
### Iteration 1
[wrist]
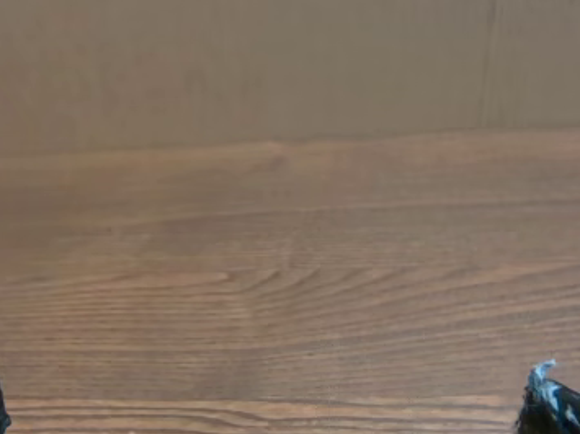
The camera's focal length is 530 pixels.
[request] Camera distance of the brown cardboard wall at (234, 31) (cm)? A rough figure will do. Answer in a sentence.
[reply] It's about 57 cm away.
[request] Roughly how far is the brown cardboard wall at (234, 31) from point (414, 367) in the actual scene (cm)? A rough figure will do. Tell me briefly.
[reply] About 41 cm, straight-line.

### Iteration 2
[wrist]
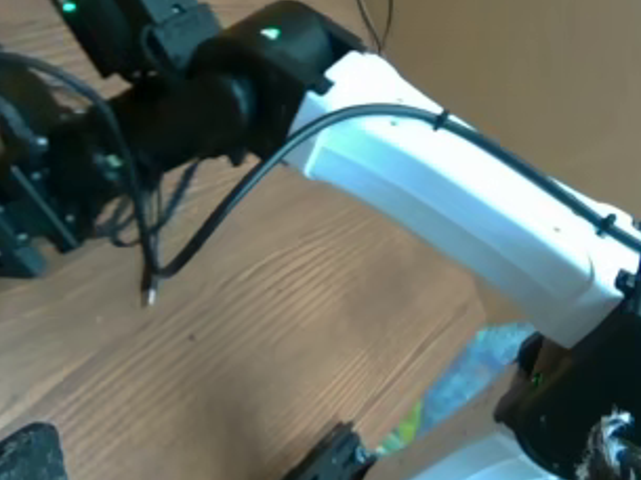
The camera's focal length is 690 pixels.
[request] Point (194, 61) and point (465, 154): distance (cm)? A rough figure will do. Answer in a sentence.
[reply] That's roughly 15 cm.
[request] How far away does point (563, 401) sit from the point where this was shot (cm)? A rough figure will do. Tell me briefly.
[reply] Estimated at 33 cm.
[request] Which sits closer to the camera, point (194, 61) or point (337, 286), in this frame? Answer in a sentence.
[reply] The nearer one is point (194, 61).

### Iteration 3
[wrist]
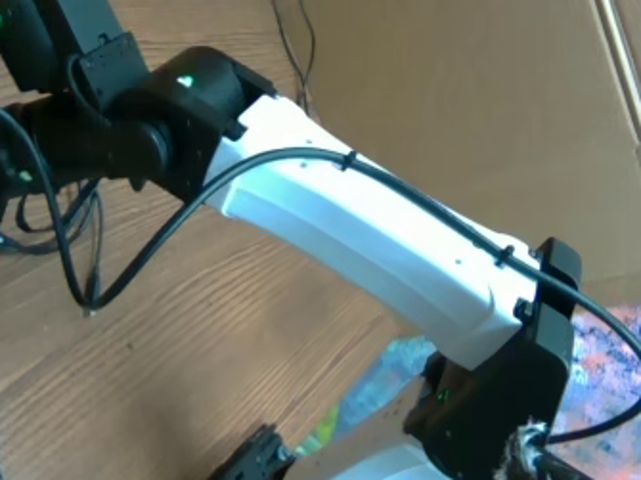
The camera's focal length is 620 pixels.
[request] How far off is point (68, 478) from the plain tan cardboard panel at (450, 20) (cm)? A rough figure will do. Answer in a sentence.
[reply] They're about 76 cm apart.
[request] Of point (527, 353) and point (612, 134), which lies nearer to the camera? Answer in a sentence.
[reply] Point (527, 353) is in front.
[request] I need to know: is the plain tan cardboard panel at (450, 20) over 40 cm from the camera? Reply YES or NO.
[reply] YES

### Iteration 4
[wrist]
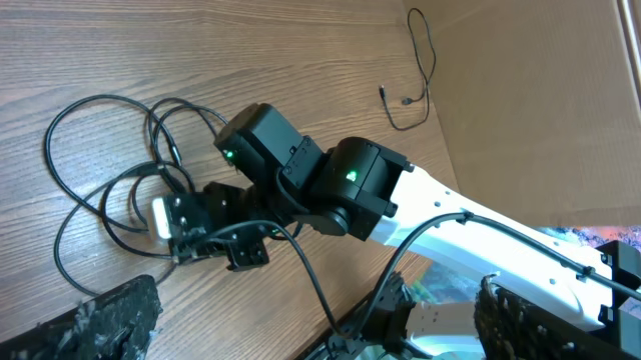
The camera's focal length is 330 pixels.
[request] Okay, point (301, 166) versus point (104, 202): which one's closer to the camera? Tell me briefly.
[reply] Should be point (301, 166).
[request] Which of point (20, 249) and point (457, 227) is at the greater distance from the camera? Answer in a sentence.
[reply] Point (20, 249) is further away.
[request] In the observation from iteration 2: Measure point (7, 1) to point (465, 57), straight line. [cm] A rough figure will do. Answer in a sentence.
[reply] It comes to 61 cm.
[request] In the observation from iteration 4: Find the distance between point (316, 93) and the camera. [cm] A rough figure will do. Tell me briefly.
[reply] 66 cm or so.
